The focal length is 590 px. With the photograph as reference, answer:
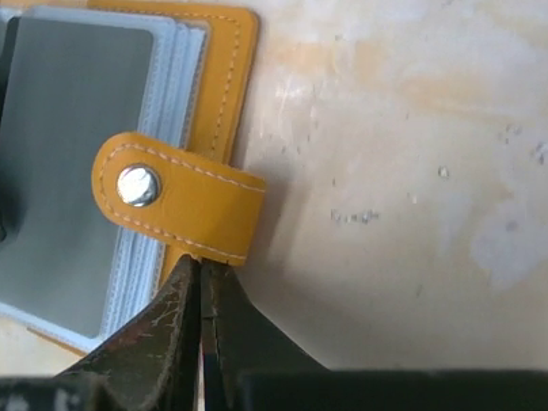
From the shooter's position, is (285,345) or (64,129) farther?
(64,129)

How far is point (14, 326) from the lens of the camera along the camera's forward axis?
191 millimetres

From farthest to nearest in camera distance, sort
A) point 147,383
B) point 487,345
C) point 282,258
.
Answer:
point 282,258 → point 487,345 → point 147,383

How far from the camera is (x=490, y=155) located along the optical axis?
12.4 cm

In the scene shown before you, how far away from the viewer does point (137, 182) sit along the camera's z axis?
0.127 m

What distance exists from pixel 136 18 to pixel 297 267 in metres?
0.079

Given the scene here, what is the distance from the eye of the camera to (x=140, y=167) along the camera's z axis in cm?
12.7

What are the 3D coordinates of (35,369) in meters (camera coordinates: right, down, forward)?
(-0.077, 0.053, 0.185)

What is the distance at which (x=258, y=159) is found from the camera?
0.488 ft

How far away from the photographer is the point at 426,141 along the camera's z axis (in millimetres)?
130

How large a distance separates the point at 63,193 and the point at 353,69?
3.45 inches

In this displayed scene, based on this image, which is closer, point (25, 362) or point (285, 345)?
point (285, 345)

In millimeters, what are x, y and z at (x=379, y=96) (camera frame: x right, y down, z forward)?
(23, -25, 135)

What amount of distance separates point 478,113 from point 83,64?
105 millimetres

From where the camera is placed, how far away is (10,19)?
0.578 feet

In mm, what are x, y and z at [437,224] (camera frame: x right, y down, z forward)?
(34, 4, 129)

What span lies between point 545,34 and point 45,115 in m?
0.130

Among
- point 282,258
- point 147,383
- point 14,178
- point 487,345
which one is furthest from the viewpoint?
point 14,178

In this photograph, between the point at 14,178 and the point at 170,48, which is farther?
the point at 14,178

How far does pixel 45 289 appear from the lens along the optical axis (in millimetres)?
167

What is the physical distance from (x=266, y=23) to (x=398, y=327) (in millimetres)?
80

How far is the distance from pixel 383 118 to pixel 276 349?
0.066 meters

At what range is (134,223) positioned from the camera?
0.430 ft
